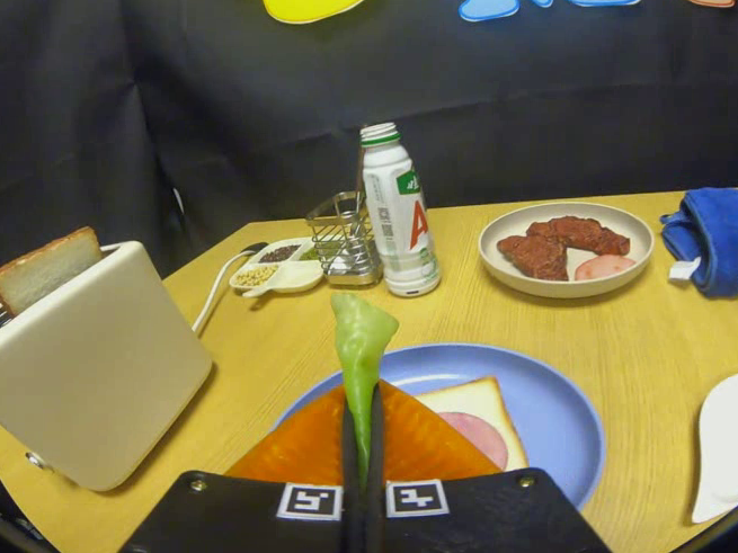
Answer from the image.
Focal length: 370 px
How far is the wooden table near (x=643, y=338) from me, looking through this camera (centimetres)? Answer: 24.2 centimetres
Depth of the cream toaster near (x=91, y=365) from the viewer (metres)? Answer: 0.199 metres
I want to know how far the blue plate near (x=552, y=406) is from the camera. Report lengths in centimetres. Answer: 19.9 centimetres
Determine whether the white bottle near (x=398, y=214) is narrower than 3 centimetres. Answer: no
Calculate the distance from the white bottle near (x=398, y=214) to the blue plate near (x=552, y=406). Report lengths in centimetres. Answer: 25.1 centimetres
